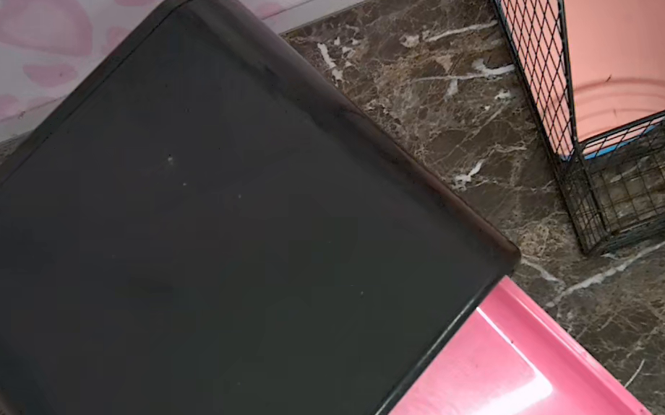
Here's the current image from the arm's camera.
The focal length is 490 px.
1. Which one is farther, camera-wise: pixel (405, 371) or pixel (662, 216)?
Pixel (662, 216) is further away.
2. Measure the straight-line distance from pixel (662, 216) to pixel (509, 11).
~19.8 centimetres
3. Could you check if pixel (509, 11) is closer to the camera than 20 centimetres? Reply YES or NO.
NO.
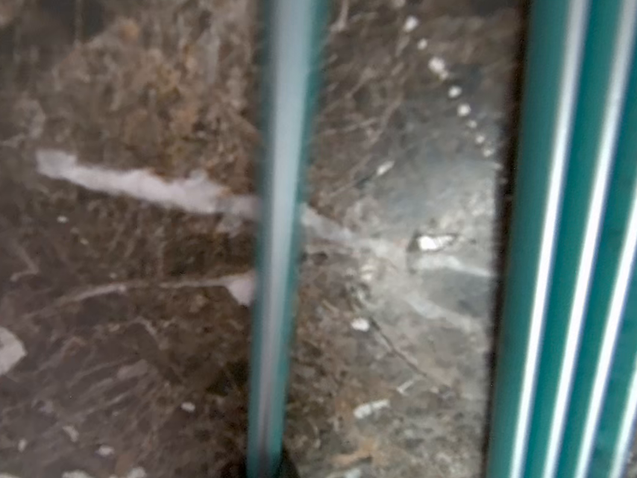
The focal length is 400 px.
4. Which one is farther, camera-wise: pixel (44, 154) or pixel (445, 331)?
Pixel (445, 331) is further away.
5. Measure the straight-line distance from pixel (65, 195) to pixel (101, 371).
~3.1 centimetres
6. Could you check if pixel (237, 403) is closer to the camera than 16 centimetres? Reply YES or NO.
YES.
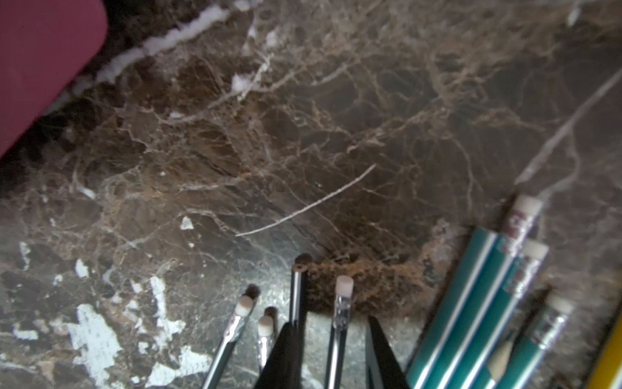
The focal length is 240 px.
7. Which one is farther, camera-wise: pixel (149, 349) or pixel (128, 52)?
Pixel (149, 349) is further away.
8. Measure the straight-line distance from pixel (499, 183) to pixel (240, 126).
~10.0 centimetres
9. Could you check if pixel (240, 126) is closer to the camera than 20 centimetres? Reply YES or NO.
YES.
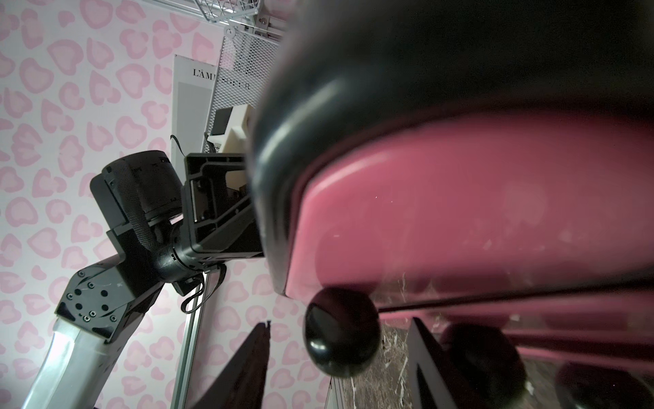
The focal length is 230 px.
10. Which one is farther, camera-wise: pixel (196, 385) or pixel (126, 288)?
Pixel (196, 385) is further away.
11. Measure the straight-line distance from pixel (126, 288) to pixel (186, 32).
~58.7 centimetres
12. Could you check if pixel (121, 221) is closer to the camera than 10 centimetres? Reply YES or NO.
NO.
